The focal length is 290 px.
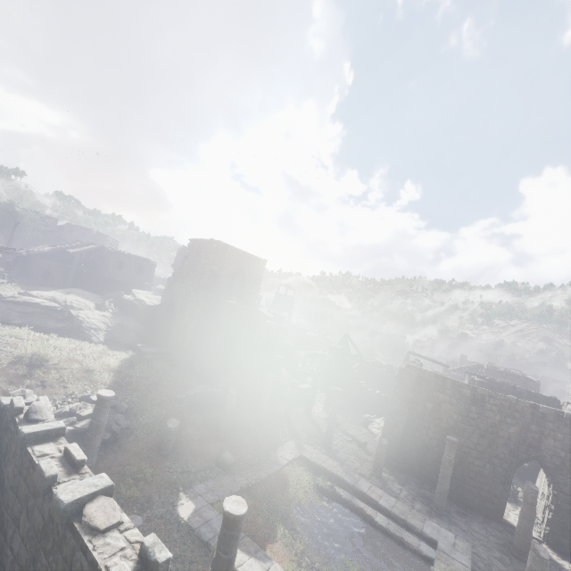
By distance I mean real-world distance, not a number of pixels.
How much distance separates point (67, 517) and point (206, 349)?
18.5 m

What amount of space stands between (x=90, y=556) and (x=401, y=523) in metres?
14.6

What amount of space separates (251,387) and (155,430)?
8.34 m

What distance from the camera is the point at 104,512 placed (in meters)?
4.75

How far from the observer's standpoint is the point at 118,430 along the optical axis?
12930mm

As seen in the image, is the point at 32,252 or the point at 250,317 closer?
the point at 250,317

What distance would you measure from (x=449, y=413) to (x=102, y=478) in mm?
19679

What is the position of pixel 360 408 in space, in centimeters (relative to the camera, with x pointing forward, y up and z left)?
(3072, -1320, -811)

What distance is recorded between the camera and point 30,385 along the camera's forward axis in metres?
13.6

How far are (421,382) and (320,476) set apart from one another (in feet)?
30.0

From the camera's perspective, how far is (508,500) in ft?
61.4

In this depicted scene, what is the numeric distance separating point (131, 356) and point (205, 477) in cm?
1161

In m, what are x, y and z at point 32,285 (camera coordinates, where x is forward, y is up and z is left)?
(28.53, 0.04, 25.28)

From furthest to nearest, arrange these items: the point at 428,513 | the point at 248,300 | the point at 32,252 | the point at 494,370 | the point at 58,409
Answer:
the point at 494,370 → the point at 32,252 → the point at 248,300 → the point at 428,513 → the point at 58,409

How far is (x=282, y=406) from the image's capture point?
2420cm

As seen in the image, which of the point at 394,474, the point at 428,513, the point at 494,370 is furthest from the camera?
the point at 494,370

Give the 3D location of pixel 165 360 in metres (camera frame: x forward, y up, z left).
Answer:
(20.61, -5.44, 8.66)

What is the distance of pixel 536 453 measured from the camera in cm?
1587

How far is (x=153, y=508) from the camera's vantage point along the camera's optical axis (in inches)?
412

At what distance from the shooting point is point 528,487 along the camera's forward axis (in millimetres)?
13672

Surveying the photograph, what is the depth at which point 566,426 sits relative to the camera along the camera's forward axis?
15.4m

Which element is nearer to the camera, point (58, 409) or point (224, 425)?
point (58, 409)

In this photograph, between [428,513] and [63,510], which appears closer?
[63,510]
